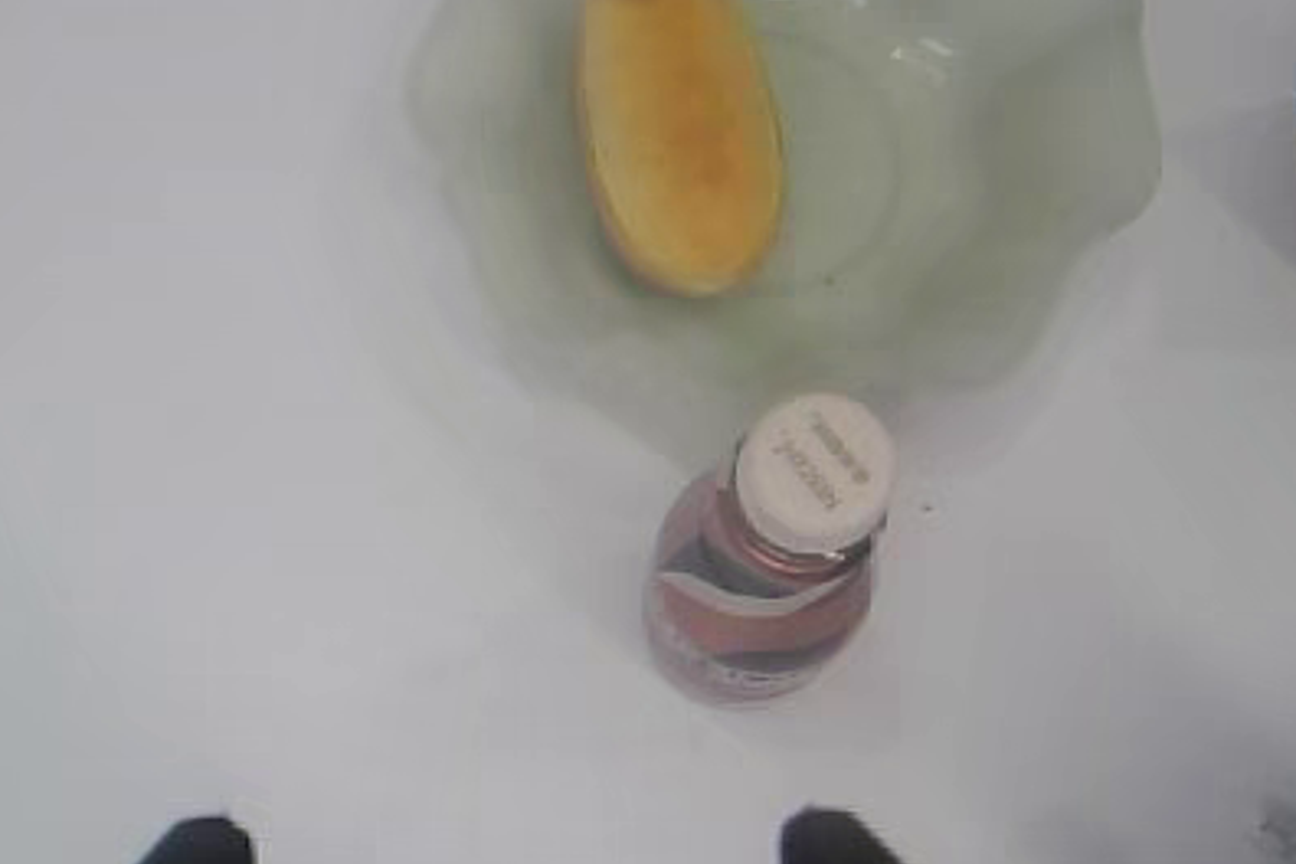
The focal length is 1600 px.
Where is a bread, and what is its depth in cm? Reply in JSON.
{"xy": [672, 99], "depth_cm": 46.6}
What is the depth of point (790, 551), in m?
0.342
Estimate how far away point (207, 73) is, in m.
0.548
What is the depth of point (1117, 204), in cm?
46.5
